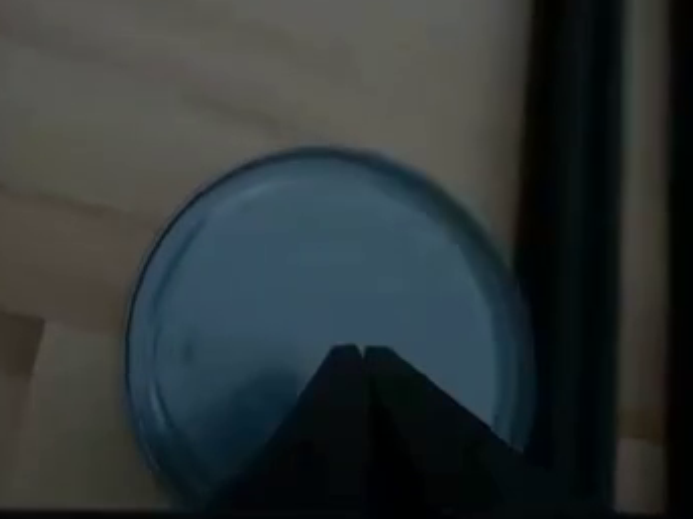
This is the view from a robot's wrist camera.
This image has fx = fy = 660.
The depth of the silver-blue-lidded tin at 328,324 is 13.0 cm.
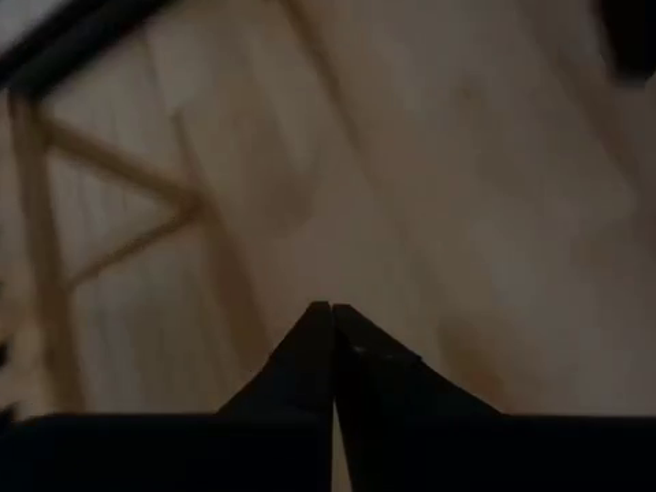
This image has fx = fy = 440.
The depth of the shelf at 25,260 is 18.2 cm.
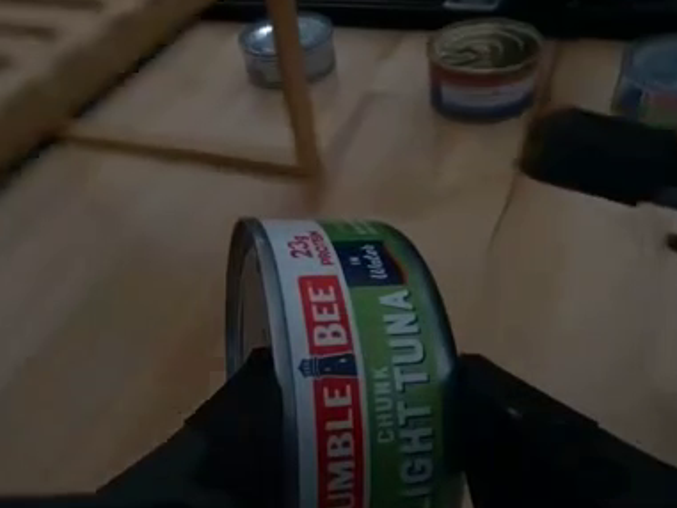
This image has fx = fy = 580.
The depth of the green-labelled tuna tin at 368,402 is 9.2 cm.
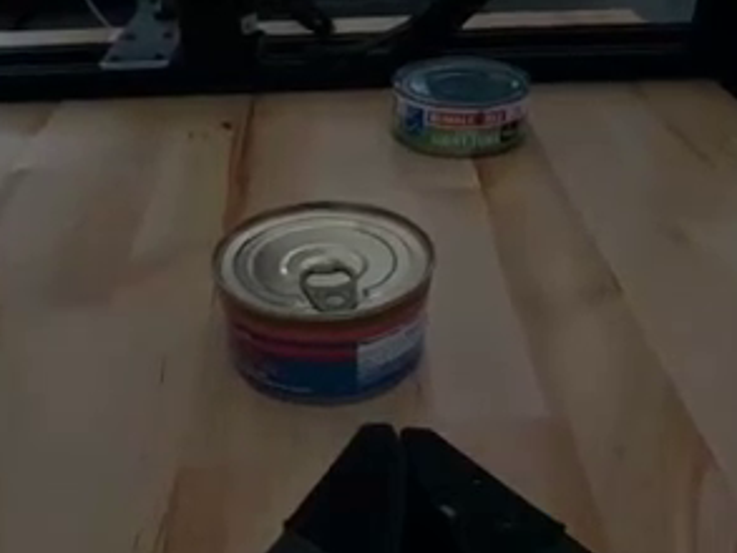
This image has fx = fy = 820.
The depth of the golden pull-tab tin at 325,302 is 29.1 cm.
